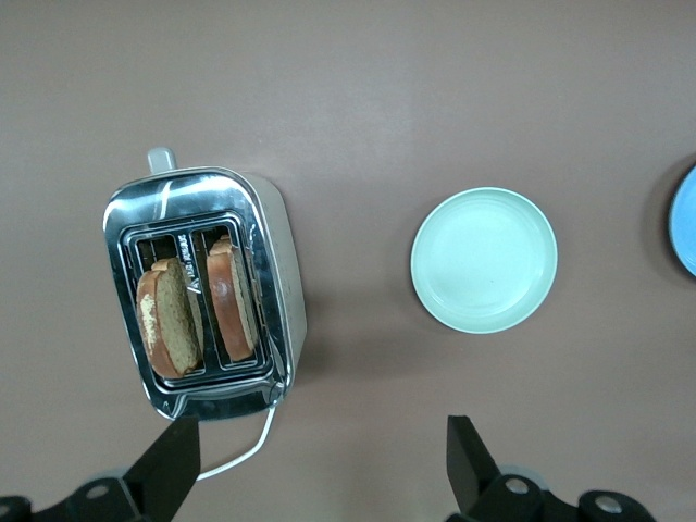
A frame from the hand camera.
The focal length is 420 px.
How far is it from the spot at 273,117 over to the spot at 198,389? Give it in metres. approx. 0.347 m
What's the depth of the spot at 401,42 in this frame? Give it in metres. approx. 0.538 m
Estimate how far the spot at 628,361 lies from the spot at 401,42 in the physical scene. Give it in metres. approx. 0.554 m
